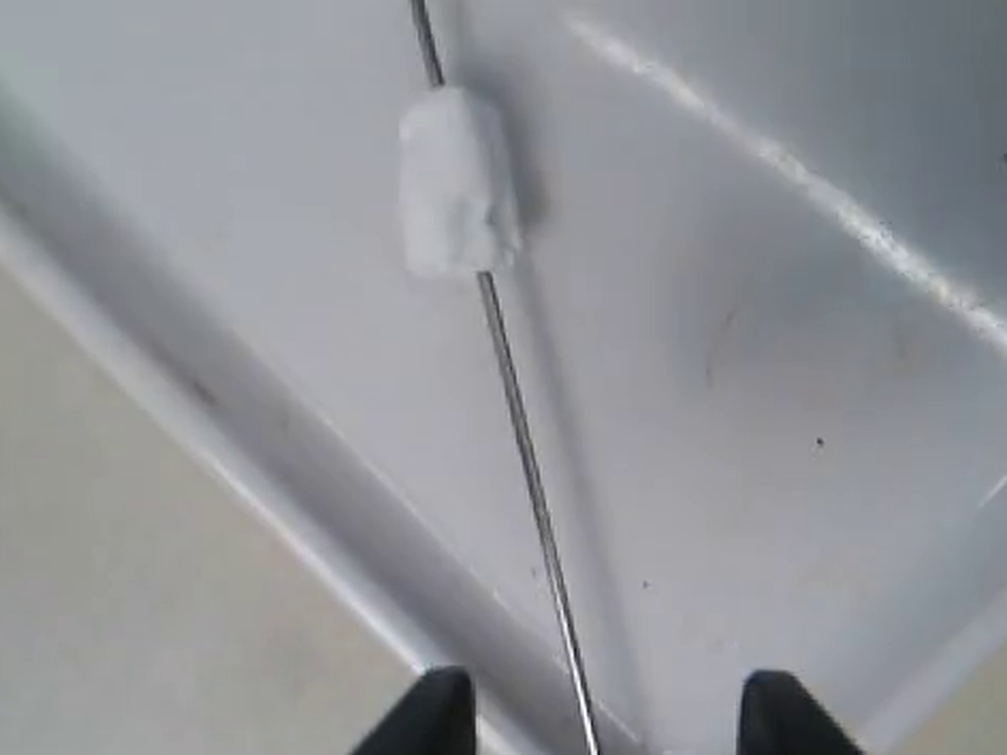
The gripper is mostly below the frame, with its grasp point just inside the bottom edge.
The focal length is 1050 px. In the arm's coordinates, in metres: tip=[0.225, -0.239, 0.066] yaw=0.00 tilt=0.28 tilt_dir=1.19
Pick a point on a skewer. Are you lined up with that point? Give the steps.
Skewer: pixel (542, 515)
Where the gripper would land: (568, 603)
Error right in the image ≈ -0.004 m
Error up in the image ≈ 0.016 m
Image right, in the arm's axes = (cos(yaw), sin(yaw)) = (cos(0.00), sin(0.00)) = (1.000, 0.000)
Image up, in the arm's axes = (-sin(yaw), cos(yaw)) = (0.000, 1.000)
Move = error right × image right + error up × image up = -0.004 × (1.000, 0.000) + 0.016 × (0.000, 1.000) = (-0.004, 0.016) m
New position = tip + move = (0.225, -0.239) + (-0.004, 0.016) = (0.221, -0.223) m
Length of the move = √((-0.004)² + 0.016²) = 0.016 m
Lined up (within 0.02 m)? 0.016 < 0.02, so yes
